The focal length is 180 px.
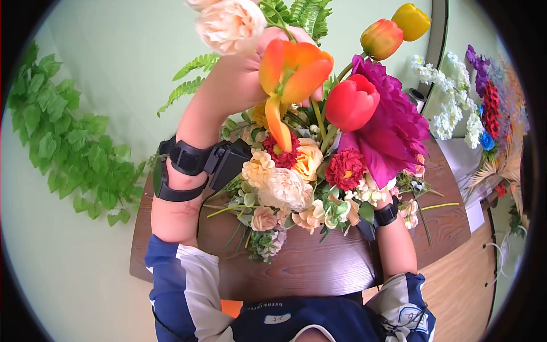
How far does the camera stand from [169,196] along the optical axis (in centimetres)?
18.1

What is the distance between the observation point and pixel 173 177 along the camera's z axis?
0.180 meters

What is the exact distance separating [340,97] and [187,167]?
15.4 cm

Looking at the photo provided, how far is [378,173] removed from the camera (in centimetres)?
15.3

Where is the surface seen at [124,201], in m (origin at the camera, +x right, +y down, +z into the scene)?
(-0.657, 0.125, 0.603)

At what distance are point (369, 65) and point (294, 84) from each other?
121mm

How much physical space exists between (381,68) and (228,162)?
0.210 metres

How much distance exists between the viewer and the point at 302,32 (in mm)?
96

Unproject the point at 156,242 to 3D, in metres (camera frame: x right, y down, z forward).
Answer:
(-0.166, 0.101, 0.212)

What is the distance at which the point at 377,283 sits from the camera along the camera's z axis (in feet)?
0.952

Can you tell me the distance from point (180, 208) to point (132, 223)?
2.126 ft

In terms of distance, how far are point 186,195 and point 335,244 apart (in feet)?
1.107

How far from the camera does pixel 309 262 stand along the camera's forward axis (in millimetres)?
358

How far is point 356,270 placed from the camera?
32.5 cm

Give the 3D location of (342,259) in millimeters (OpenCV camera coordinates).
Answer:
(175, 196, 344)

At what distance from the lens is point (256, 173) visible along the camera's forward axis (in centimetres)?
18.0

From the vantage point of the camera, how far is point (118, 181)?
0.533 meters
